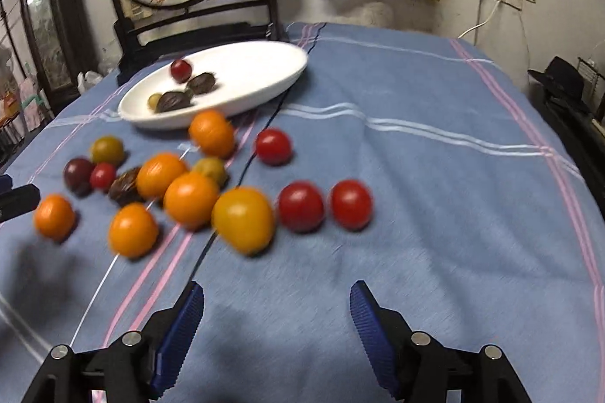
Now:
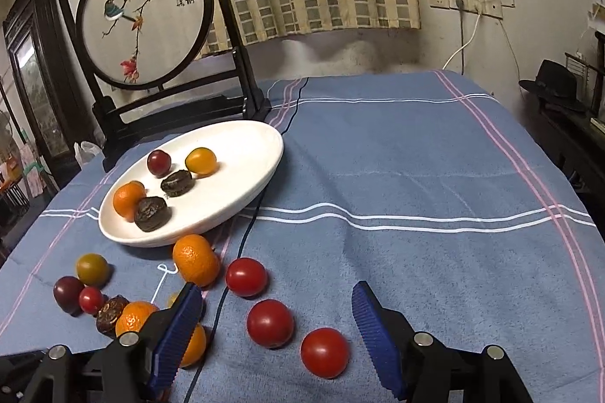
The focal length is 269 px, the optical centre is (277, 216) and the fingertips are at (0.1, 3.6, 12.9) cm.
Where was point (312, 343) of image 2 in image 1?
[337, 192]
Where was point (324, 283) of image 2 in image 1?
[343, 160]
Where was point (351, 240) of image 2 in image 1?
[367, 134]
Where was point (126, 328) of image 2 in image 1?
[146, 182]
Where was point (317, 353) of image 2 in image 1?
[342, 200]
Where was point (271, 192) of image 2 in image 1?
[292, 96]
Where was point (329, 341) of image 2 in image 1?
[353, 190]
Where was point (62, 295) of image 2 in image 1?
[72, 175]
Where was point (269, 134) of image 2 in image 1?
[294, 49]
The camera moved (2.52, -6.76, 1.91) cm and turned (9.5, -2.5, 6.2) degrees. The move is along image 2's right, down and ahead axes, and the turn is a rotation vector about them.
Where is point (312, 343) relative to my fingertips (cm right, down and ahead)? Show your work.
Match in image 1: (337, 192)
Lens distortion: too large to triangulate
Depth by eye ≈ 14.2 cm
Right of the camera ≈ 2.0 cm
Down from the camera ≈ 7.3 cm
Offset = (right, down, depth) - fingertips = (2.0, 7.3, 14.2) - (0.1, 3.6, 12.9) = (1.9, 3.7, 1.3) cm
Between the fingers? no
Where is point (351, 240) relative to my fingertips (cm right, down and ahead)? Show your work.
Match in image 1: (367, 134)
Lens distortion: too large to triangulate
Depth by eye ≈ 21.7 cm
Right of the camera = (x - centre x) · depth / focal length = (351 - 277) · 21.7 / 269 = 6.0 cm
Down from the camera = (y - centre y) · depth / focal length = (240 - 216) · 21.7 / 269 = 1.9 cm
Offset = (right, down, depth) - fingertips = (6.0, 1.9, 21.7) - (0.1, 3.6, 12.9) = (5.9, -1.7, 8.8) cm
Between the fingers? no
